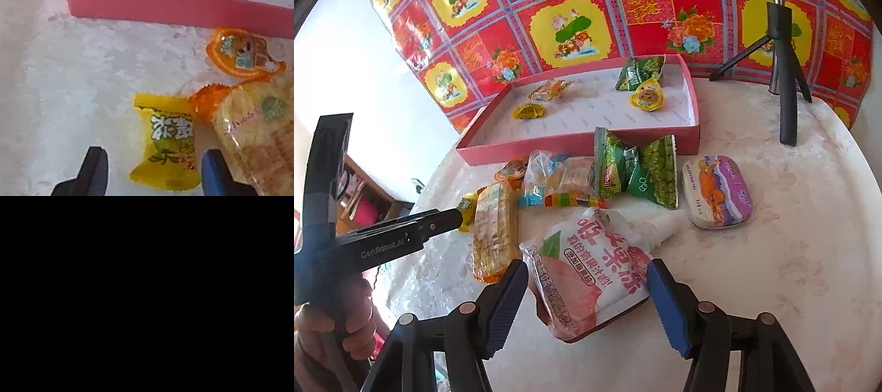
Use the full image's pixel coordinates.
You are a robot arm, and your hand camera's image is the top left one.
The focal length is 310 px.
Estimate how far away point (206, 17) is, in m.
0.17
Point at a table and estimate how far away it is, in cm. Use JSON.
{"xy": [3, 86], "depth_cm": 14.9}
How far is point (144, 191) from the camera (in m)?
0.14
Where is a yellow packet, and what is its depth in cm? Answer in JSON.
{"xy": [168, 147], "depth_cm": 13.0}
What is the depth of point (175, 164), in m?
0.13
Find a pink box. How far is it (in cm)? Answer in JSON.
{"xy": [216, 7], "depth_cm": 16.6}
